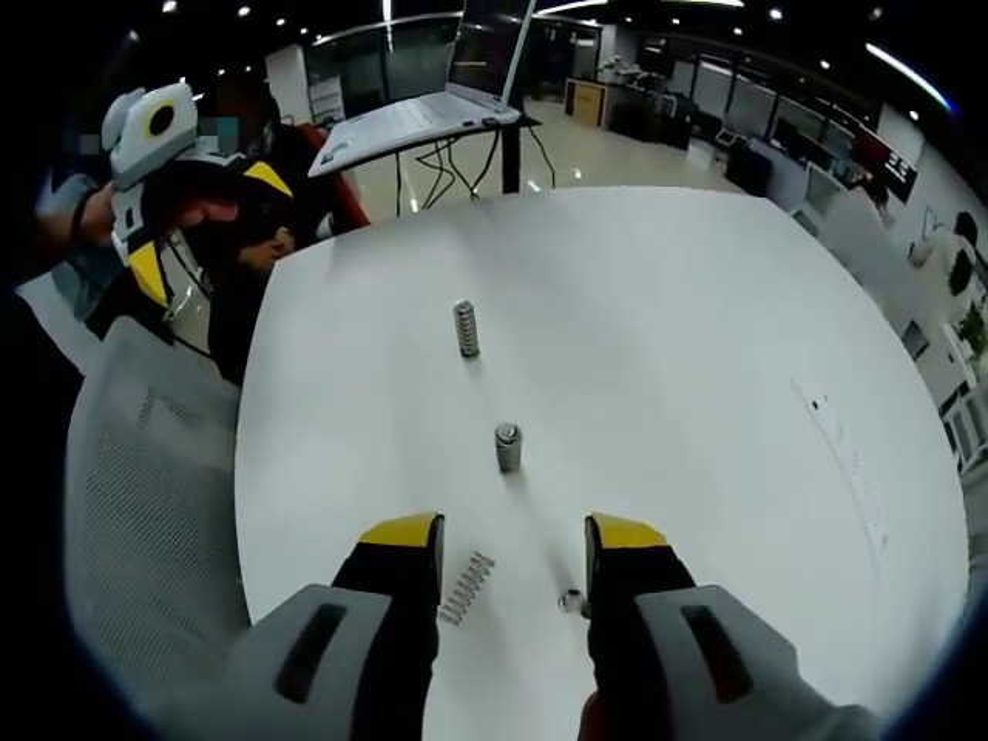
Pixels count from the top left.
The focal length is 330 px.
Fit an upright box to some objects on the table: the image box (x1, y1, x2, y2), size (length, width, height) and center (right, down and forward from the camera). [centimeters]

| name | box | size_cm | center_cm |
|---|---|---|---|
| small metal cylinder | [496, 423, 522, 472] | [1.4, 1.0, 5.8] | [0.9, 5.2, 20.1] |
| small metal cylinder | [454, 299, 480, 360] | [1.6, 1.1, 5.7] | [-2.1, -2.9, 26.2] |

